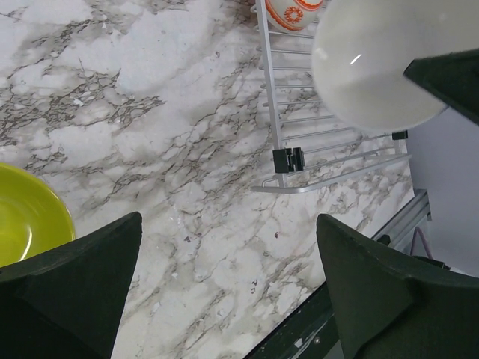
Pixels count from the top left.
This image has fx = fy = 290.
Q1. Suppose the picture is rotated 180 degrees. Which side of the gripper would the black clip @ (288, 160) then be on, left or right?
A1. Left.

Q2. If an object sitting exactly at the photo's centre swapped places with the white bowl @ (368, 40), which way would the white bowl @ (368, 40) move, left or right?
A2. Left.

Q3. Within the frame, could more equal-width items be lined up side by side to the left of the white bowl @ (368, 40) than to its right?
A3. Yes.

